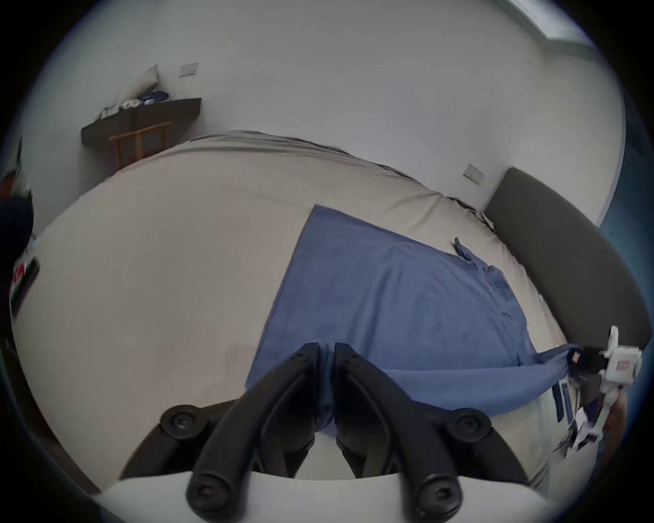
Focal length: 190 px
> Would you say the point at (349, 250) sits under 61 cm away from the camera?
Yep.
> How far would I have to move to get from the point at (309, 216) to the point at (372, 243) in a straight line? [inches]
6.1 in.
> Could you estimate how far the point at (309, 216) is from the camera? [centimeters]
42.6 cm.
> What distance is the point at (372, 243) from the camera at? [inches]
16.3 in.
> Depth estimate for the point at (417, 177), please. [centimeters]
113.9 cm.
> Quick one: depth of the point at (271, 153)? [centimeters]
72.6 cm.
